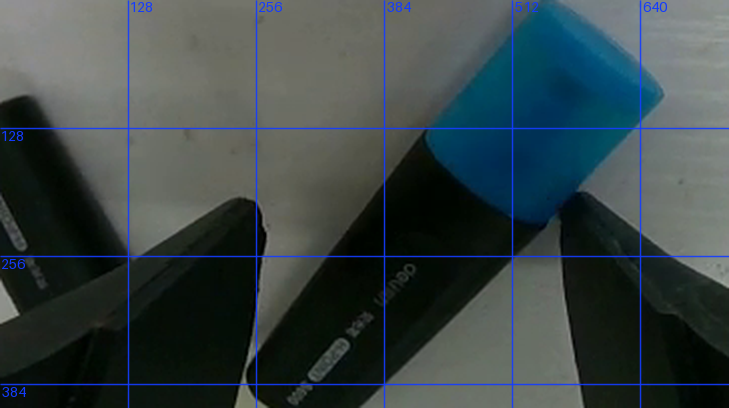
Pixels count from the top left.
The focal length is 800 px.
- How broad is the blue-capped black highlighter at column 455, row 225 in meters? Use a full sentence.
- In reality, the blue-capped black highlighter at column 455, row 225 is 0.026m wide.
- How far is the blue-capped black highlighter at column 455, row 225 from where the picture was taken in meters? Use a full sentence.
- Relative to the camera, the blue-capped black highlighter at column 455, row 225 sits at a depth of 0.137m.
